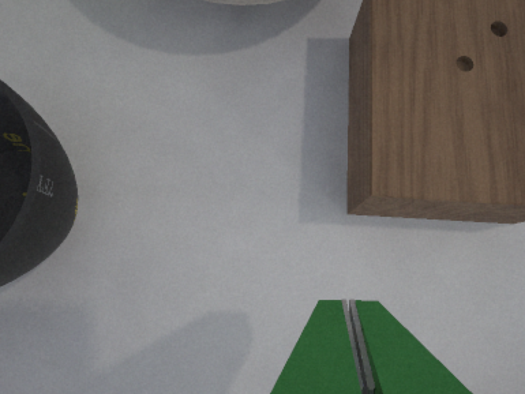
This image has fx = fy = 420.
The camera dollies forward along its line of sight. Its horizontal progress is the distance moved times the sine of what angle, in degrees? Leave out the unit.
11
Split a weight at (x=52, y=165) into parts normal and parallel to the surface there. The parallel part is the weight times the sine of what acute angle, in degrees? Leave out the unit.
86
